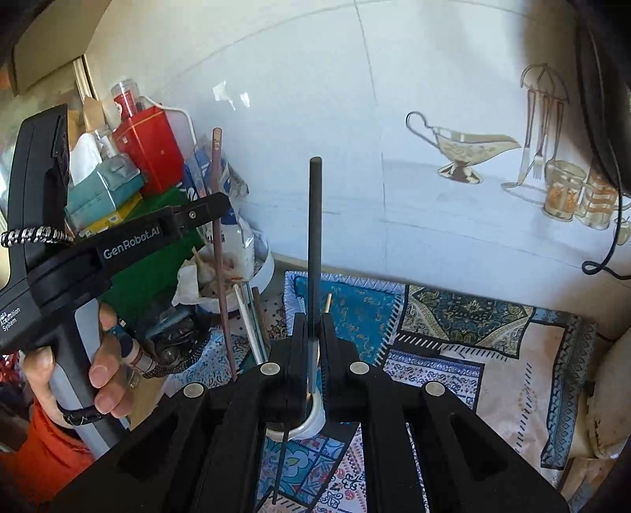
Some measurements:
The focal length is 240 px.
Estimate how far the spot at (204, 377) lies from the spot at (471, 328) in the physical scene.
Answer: About 49.6 centimetres.
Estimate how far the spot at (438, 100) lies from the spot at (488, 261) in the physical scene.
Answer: About 22.7 centimetres.
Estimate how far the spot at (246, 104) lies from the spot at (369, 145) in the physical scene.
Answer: About 19.1 centimetres.
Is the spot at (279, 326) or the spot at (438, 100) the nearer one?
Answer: The spot at (438, 100).
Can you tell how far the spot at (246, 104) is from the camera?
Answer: About 29.8 centimetres.
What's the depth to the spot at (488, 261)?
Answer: About 27.7 centimetres.
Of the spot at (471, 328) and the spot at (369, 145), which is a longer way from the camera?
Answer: The spot at (471, 328).
